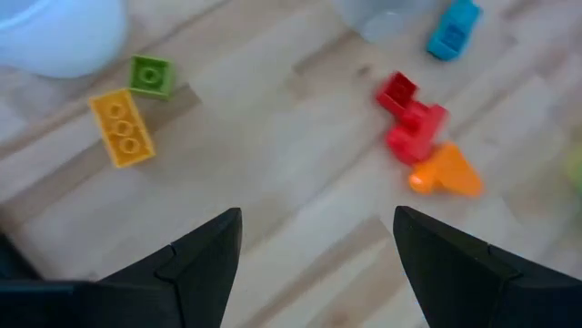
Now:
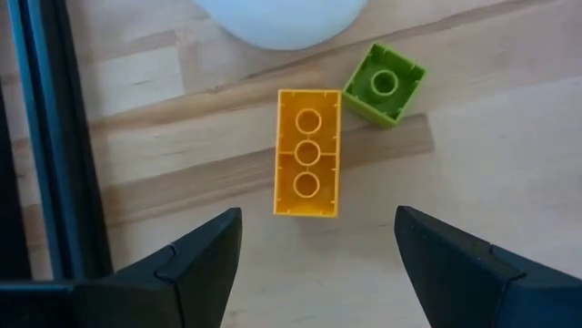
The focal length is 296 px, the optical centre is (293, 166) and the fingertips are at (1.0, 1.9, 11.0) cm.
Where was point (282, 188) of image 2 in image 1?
[117, 152]
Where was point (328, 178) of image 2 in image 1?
[140, 136]
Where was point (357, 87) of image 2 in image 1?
[138, 82]
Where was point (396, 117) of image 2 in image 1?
[166, 92]
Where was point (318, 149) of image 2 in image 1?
[129, 124]
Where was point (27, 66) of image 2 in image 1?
out of view
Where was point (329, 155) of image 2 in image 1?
[135, 124]
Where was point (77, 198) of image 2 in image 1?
out of view
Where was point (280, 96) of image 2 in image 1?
[92, 102]
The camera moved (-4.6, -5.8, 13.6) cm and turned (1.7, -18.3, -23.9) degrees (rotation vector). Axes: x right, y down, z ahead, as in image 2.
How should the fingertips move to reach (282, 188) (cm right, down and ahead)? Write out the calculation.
Match in image 1: (117, 152)
Lens distortion: small
Corrected for the turn = (117, 152) rotated by (-1.7, 18.3, 23.9) degrees = (242, 118)
Shift in y = 118 - 188 = -70 px
Pixels from centre = 118 - 166 = -48 px
Depth = (focal length * move down - pixels from centre * move ahead) / shift = (296 * (-5.8) - (-48) * 13.6) / (-70) = (-1716.8 - (-652.8)) / (-70) = -1064 / (-70) = 15.2 cm
Right of the camera = (x - centre x) * depth / focal length = (282 - 293) * 15.2 / 296 = -0.6 cm
Down from the camera = (y - centre y) * depth / focal length = (188 - 166) * 15.2 / 296 = 1.1 cm
From the fingertips = (right, down, depth) - fingertips = (-0.6, 1.1, 15.2) - (1.0, 1.9, 11.0) = (-1.6, -0.8, 4.2) cm
Between the fingers? no
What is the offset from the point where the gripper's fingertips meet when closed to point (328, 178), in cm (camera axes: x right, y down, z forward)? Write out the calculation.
Match in image 1: (140, 136)
Lens distortion: small
Corrected for the turn = (140, 136) rotated by (-1.7, 18.3, 23.9) degrees = (264, 112)
Shift in y = 112 - 178 = -66 px
Pixels from centre = 112 - 166 = -54 px
Depth = (focal length * move down - pixels from centre * move ahead) / shift = (296 * (-5.8) - (-54) * 13.6) / (-66) = (-1716.8 - (-734.4)) / (-66) = -982.4 / (-66) = 14.9 cm
Right of the camera = (x - centre x) * depth / focal length = (328 - 293) * 14.9 / 296 = 1.8 cm
Down from the camera = (y - centre y) * depth / focal length = (178 - 166) * 14.9 / 296 = 0.6 cm
From the fingertips = (right, down, depth) - fingertips = (1.8, 0.6, 14.9) - (1.0, 1.9, 11.0) = (0.8, -1.3, 3.9) cm
Between the fingers? no
